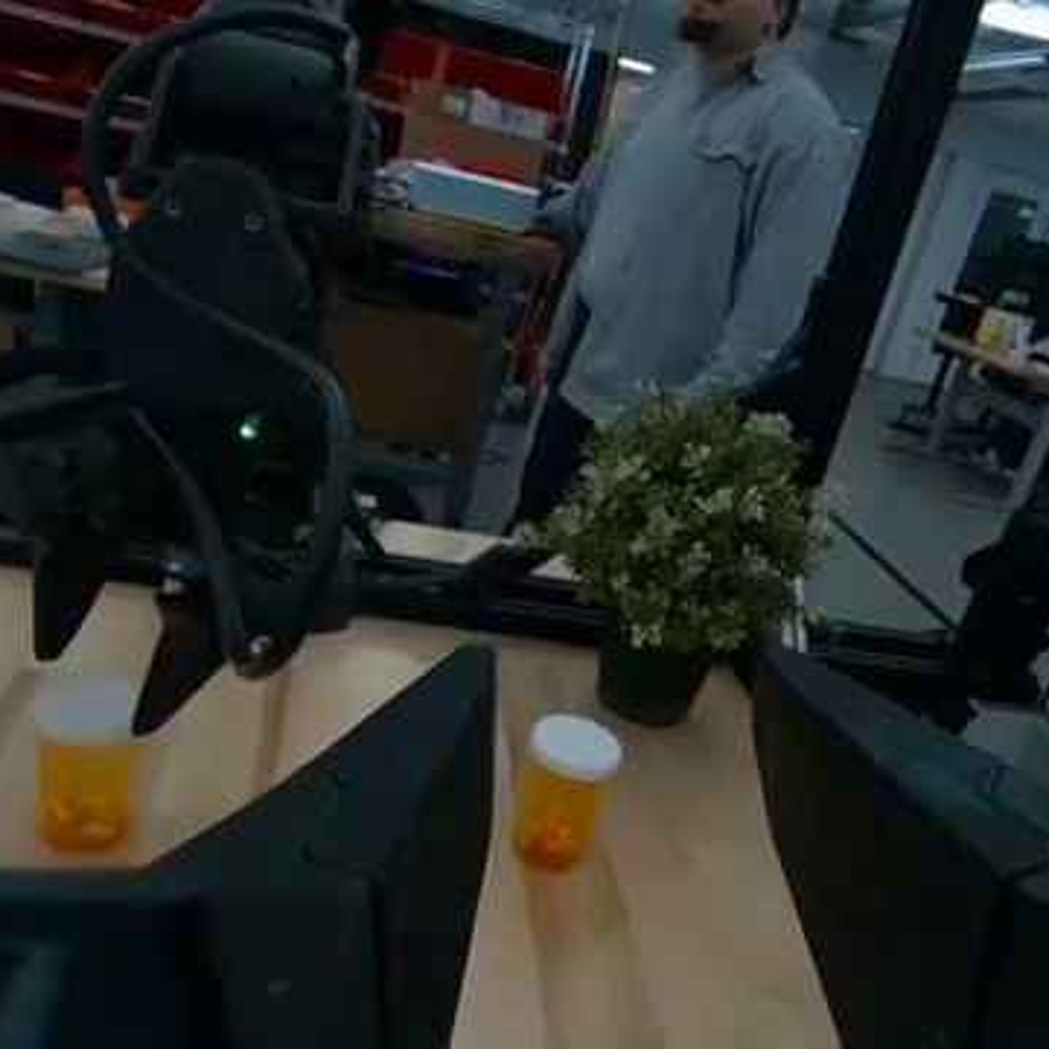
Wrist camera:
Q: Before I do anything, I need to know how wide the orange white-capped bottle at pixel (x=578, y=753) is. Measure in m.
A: 0.040
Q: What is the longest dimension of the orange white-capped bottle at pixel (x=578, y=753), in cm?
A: 7.7
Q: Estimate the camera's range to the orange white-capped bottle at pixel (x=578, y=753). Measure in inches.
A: 18.3
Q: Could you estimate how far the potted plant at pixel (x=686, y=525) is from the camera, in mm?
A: 525
